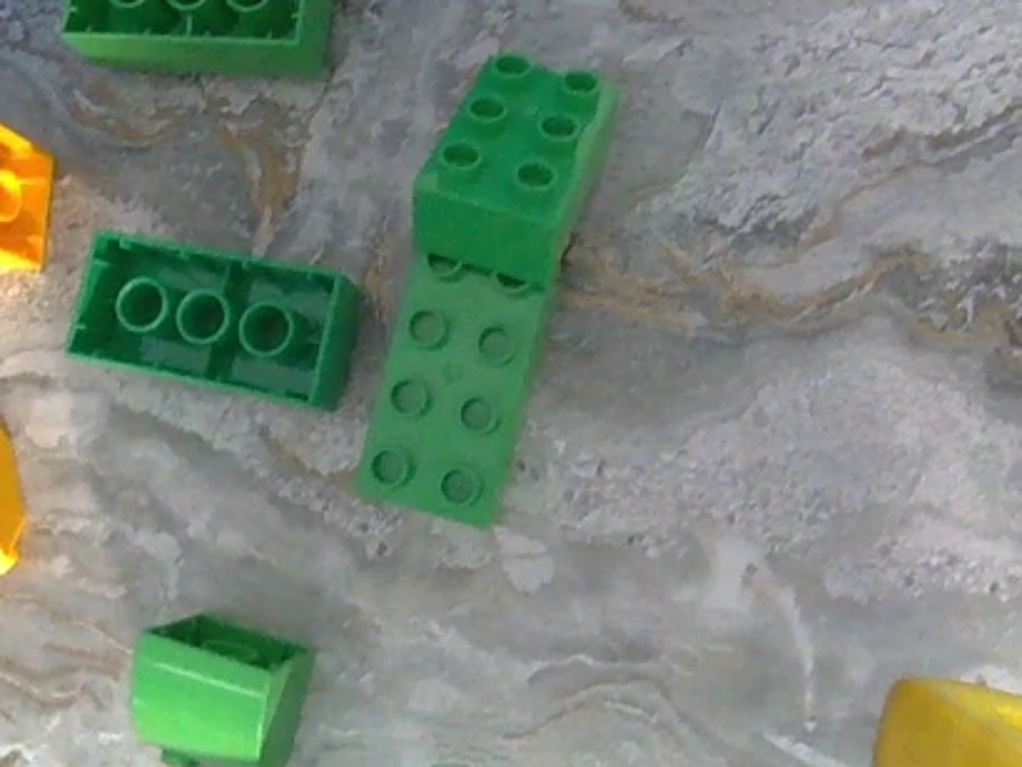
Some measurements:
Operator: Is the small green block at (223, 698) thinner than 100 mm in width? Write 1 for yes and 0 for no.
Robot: 1
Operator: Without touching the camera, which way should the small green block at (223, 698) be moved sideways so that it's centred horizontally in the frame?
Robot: right
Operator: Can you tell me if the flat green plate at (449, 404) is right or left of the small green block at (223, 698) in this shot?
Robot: right
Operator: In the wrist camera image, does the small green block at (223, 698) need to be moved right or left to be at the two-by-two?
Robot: right
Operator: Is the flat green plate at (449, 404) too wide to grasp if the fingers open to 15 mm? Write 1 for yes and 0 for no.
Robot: 1
